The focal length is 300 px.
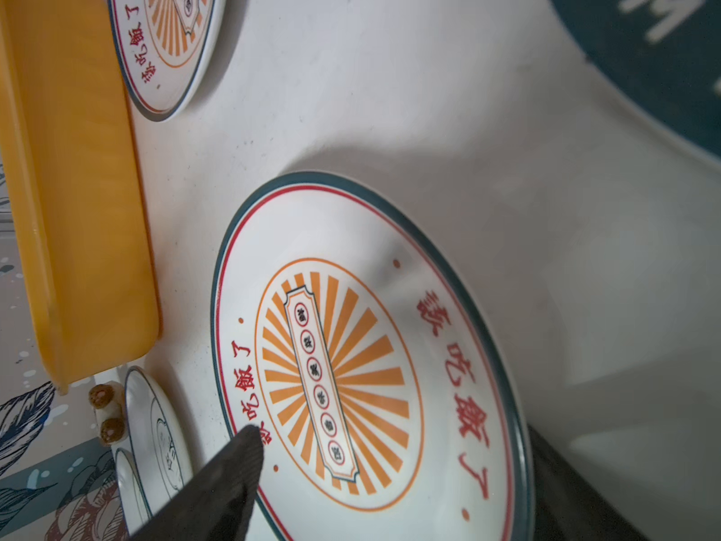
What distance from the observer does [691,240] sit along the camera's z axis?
5.8 centimetres

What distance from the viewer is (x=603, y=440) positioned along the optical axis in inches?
3.02

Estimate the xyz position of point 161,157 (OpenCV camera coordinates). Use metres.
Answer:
(-0.164, -0.089, 0.268)

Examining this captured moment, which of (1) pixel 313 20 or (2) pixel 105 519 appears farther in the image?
(2) pixel 105 519

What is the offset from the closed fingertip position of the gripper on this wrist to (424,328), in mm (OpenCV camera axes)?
(14, -31, 4)

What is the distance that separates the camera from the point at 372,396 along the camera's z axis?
0.124 m

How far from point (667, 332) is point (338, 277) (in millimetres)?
100

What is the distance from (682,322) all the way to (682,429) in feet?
0.081

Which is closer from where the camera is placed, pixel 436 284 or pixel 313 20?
pixel 436 284

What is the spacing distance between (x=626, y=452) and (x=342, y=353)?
9.8 cm

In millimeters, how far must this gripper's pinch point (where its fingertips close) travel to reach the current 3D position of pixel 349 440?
49

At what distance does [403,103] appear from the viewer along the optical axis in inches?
4.02

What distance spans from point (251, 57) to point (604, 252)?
0.175 metres

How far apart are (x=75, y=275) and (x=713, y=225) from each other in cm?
35.4

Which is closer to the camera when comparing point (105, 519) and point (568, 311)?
point (568, 311)

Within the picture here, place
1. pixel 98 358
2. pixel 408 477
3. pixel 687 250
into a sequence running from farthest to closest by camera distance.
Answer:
pixel 98 358
pixel 408 477
pixel 687 250

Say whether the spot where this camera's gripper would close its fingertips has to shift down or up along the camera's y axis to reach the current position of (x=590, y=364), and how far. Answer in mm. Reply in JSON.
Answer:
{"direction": "up", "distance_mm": 25}

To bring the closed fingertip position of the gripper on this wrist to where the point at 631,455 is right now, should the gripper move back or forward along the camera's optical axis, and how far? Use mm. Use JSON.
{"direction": "back", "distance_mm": 22}

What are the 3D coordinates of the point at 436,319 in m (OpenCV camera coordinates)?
(0.024, 0.014, 0.093)

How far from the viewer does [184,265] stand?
0.857 feet

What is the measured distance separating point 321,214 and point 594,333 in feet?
0.309

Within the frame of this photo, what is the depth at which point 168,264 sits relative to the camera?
285mm

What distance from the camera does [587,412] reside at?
0.079 metres

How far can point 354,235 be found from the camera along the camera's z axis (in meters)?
0.110

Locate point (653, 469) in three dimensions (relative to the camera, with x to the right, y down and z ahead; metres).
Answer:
(0.074, 0.047, 0.070)

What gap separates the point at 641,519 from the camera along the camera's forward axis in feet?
0.240

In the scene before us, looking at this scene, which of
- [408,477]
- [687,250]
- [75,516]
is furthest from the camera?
[75,516]
